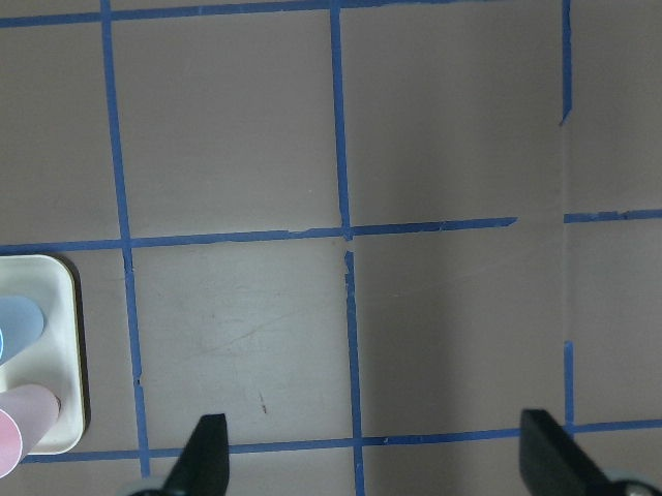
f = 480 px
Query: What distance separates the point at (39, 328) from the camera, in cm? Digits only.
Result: 52
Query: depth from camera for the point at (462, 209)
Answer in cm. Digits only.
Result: 52
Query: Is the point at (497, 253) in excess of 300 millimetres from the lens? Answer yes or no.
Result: Yes
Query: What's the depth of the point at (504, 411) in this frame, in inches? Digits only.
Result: 21
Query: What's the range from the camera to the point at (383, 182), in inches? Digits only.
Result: 20
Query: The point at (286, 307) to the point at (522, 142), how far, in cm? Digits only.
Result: 31
